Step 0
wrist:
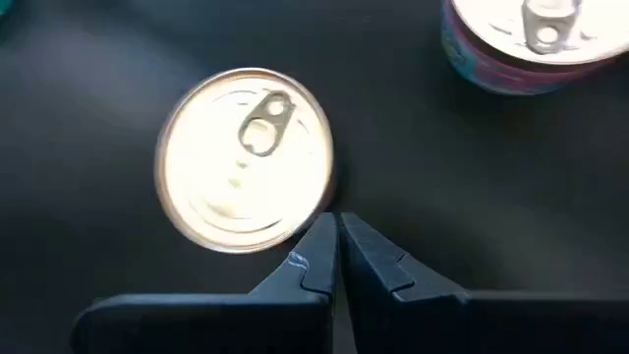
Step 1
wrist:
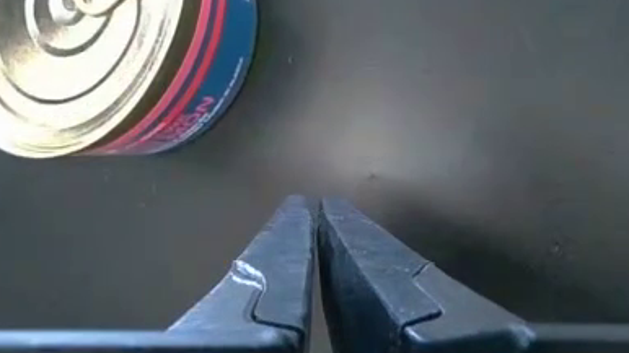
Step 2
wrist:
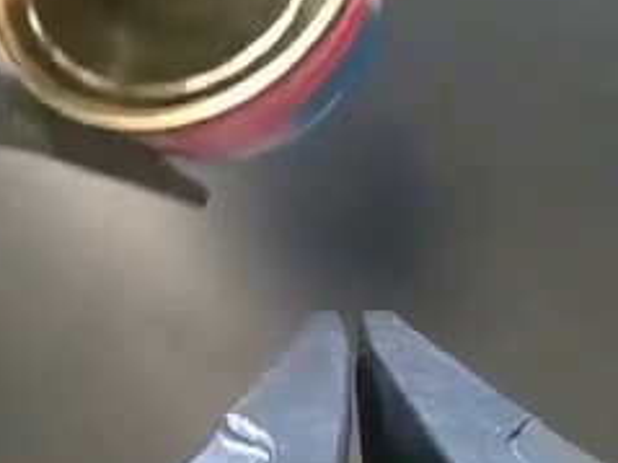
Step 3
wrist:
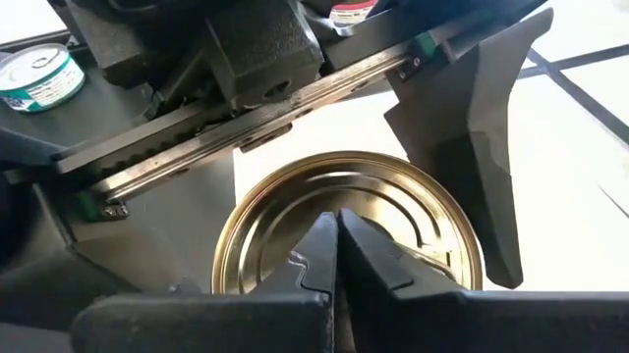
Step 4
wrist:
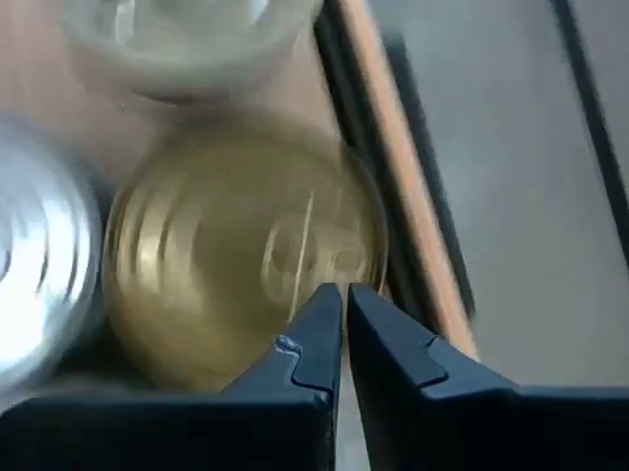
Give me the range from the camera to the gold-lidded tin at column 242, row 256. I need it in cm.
Around 13.6 cm
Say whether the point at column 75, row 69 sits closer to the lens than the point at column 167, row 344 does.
Nope
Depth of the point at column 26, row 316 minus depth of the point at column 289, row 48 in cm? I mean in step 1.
Around 3.5 cm
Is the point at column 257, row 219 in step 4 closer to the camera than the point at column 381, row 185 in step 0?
Yep
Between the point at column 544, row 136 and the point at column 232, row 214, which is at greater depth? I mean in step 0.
The point at column 544, row 136
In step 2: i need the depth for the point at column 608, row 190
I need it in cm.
Around 29.6 cm
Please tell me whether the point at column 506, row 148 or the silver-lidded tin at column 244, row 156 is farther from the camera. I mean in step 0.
The point at column 506, row 148
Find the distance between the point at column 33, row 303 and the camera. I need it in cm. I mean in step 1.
Around 19.0 cm
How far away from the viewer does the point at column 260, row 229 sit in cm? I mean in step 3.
Around 12.7 cm
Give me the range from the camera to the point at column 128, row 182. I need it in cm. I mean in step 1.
Around 17.5 cm
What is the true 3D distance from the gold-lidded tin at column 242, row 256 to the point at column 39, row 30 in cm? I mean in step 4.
Around 15.1 cm
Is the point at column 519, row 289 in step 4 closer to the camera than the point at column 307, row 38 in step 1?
Nope
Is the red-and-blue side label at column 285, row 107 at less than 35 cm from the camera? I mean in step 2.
Yep
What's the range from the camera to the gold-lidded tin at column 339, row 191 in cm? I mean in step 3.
Around 12.9 cm
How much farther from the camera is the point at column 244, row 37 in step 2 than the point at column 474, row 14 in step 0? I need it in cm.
4.5 cm
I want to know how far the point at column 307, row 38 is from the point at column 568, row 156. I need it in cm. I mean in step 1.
Around 7.5 cm
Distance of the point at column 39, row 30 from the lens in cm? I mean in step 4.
Around 18.9 cm
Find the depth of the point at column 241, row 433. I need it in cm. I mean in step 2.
Around 7.2 cm
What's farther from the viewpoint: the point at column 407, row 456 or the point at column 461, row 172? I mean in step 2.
The point at column 461, row 172
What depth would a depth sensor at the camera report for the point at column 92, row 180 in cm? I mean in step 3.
Around 9.2 cm
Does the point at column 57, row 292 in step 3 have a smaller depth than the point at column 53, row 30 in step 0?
Yep
